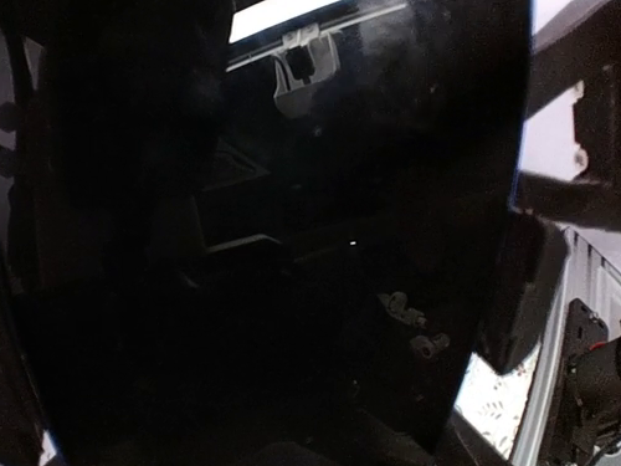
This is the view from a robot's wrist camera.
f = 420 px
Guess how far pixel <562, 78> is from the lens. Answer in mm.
around 78 millimeters
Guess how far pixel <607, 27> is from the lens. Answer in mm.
around 76 millimeters
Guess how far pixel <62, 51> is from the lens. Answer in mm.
around 41 millimeters
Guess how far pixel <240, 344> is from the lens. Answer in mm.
around 61 millimeters
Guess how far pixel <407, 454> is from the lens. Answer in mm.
around 74 millimeters
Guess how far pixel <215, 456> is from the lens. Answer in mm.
around 67 millimeters
